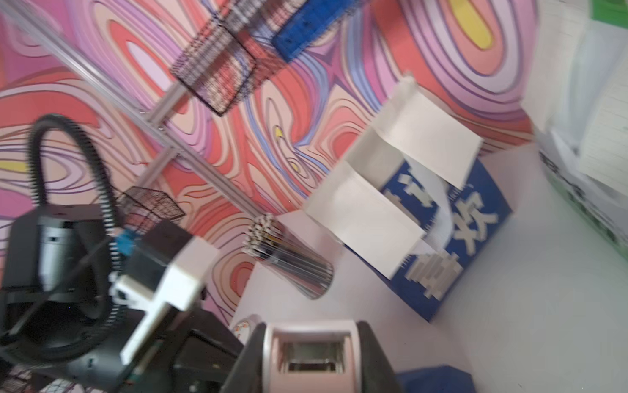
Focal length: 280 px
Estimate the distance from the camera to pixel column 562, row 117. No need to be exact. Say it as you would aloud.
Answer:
twenty-eight centimetres
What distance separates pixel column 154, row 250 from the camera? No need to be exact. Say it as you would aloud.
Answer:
eighteen centimetres
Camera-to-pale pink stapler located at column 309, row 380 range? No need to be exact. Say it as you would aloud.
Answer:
eight centimetres
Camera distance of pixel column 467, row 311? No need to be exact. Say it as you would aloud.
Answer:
forty centimetres
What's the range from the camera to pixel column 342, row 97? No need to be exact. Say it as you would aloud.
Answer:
fifty-six centimetres
